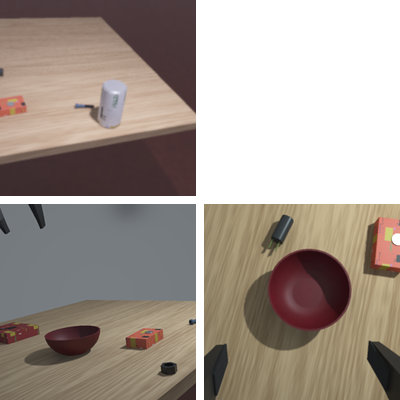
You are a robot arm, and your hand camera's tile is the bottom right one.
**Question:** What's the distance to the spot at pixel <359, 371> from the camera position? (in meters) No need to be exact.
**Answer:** 0.45m

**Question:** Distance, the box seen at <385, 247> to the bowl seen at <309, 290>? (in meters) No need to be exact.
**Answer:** 0.15m

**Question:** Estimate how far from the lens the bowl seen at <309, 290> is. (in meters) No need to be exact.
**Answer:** 0.46m

